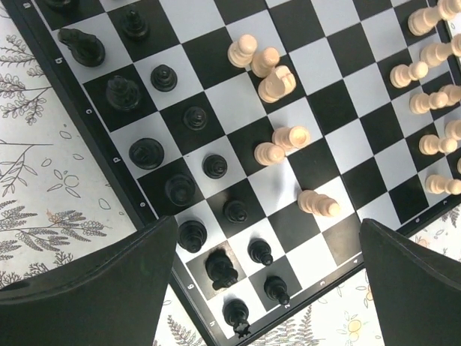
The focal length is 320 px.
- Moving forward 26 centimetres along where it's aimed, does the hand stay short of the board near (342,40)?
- No
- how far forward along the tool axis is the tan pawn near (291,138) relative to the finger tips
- I'd say 65 millimetres.
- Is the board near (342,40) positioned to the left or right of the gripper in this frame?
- Right, as far as I can tell.
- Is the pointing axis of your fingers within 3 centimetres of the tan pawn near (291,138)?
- Yes
